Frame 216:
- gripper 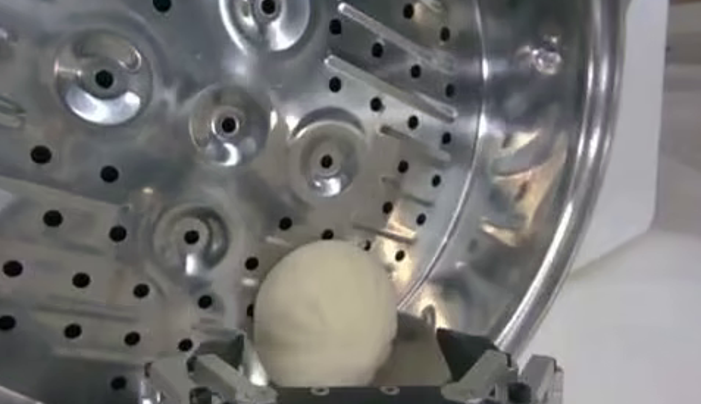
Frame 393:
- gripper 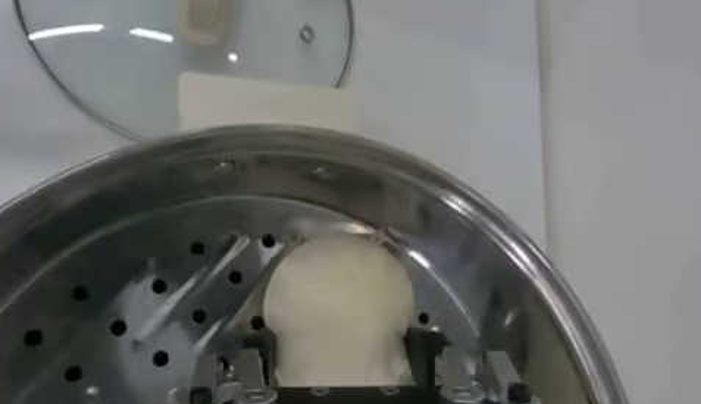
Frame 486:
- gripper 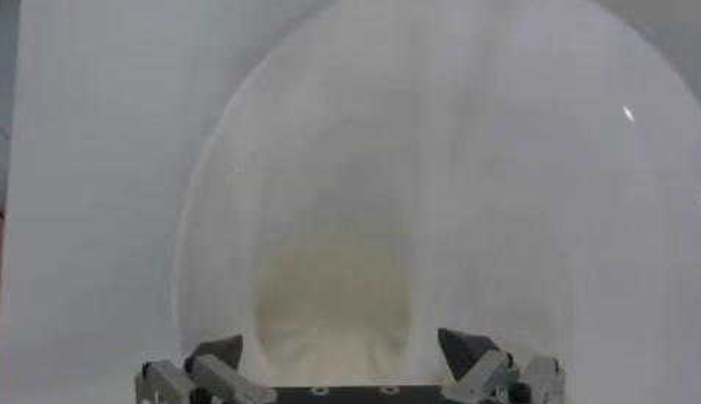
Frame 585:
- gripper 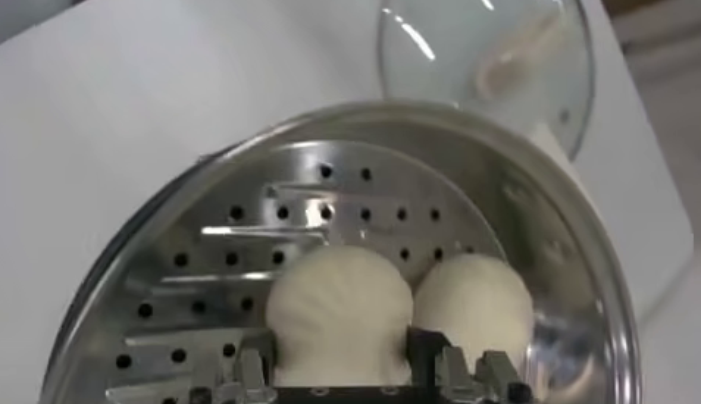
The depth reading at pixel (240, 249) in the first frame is 22.2 centimetres.
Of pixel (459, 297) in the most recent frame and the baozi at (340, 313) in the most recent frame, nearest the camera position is the baozi at (340, 313) in the most recent frame.
